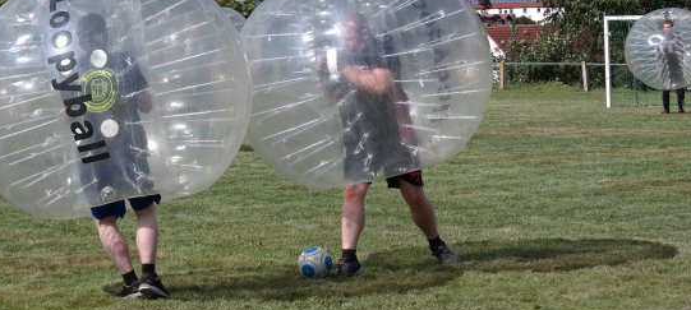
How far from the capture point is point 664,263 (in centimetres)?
884

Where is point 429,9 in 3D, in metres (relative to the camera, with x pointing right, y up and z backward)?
(0.53, 0.91, -8.16)

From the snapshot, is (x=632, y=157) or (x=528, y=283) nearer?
(x=528, y=283)

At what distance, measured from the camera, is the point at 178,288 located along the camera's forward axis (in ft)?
27.0

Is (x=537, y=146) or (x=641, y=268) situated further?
(x=537, y=146)

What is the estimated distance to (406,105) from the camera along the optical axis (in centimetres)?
799

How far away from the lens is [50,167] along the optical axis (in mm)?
7206

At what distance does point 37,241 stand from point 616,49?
25.7 meters

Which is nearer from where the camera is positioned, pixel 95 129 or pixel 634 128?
pixel 95 129

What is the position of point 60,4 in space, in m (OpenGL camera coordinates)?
(-1.60, 0.85, -7.34)

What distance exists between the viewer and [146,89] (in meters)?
7.21

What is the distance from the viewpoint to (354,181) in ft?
26.3

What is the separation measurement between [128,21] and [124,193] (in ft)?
3.17

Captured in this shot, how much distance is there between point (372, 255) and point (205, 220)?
2.53 m

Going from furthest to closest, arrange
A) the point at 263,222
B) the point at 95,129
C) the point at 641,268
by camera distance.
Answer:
the point at 263,222, the point at 641,268, the point at 95,129

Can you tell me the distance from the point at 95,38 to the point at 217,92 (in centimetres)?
74

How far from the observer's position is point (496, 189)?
1361cm

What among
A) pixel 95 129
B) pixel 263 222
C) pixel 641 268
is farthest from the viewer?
pixel 263 222

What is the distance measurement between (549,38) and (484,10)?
36.5ft

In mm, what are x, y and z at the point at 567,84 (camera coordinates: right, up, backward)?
(7135, 2255, -41958)

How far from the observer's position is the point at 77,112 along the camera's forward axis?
23.3ft

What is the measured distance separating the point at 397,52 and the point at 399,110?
1.15 ft

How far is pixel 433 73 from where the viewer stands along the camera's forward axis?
8.05m
